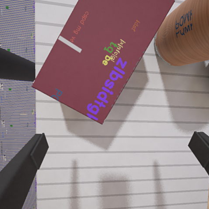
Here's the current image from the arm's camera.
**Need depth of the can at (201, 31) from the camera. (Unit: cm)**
Close to 10.4 cm.

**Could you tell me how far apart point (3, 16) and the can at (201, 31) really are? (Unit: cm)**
Estimated: 107.6 cm.

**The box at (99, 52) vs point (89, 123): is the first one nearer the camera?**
yes

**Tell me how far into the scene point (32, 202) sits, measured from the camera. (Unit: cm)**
The depth is 97.4 cm.

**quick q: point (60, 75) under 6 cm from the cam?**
no

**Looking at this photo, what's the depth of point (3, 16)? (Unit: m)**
Roughly 0.790 m from the viewpoint.

